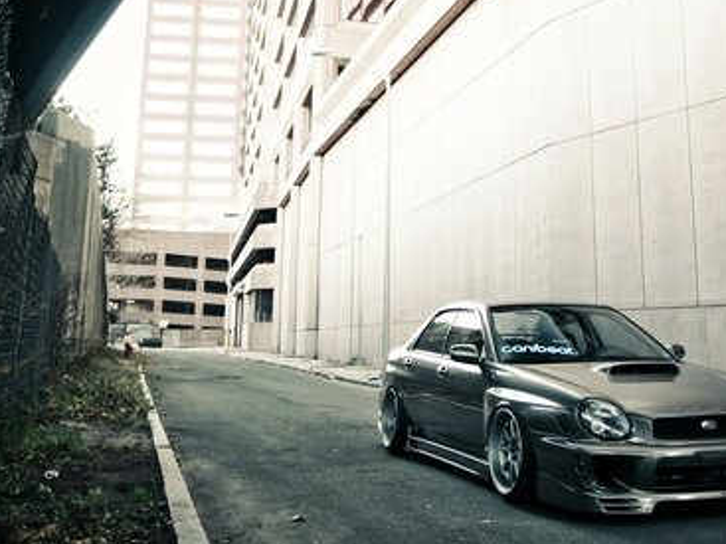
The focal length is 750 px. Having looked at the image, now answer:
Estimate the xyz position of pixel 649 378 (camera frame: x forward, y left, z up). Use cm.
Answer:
(516, -201, -75)

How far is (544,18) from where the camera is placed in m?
18.8

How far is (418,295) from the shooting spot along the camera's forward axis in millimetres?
26061

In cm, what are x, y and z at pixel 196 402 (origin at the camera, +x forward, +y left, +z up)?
(1380, 301, -238)

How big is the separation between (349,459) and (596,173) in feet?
37.6

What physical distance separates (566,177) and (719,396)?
1331 cm

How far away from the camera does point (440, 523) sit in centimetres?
494

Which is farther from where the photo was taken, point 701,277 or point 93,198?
point 93,198

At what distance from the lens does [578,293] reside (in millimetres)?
17168

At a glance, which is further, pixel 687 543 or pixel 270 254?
pixel 270 254

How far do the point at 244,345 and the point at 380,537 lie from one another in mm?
64797

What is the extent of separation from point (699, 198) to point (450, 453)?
10.5 meters

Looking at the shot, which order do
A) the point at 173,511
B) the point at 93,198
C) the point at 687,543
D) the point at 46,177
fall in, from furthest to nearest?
the point at 93,198
the point at 46,177
the point at 173,511
the point at 687,543

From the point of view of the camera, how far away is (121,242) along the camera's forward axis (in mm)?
48071

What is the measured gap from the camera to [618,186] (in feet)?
53.1

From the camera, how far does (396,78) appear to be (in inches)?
1204

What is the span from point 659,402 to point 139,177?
44530 millimetres

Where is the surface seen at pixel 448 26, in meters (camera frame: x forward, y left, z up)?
(25.49, -2.92, 8.35)

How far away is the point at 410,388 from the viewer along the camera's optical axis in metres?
7.30

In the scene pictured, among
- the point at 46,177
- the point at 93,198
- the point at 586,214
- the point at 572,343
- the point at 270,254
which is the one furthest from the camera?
the point at 270,254

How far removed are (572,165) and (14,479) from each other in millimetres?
14433

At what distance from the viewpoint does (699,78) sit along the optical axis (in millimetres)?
14732

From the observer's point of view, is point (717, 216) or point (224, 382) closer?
point (717, 216)
